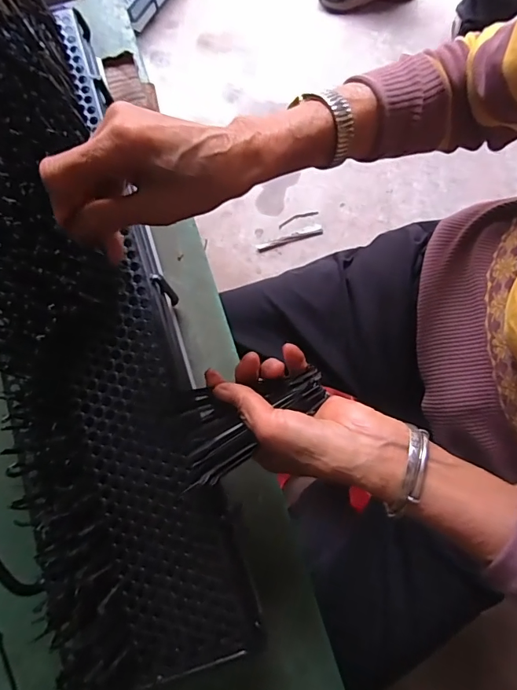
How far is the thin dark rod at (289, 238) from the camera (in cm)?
111.0
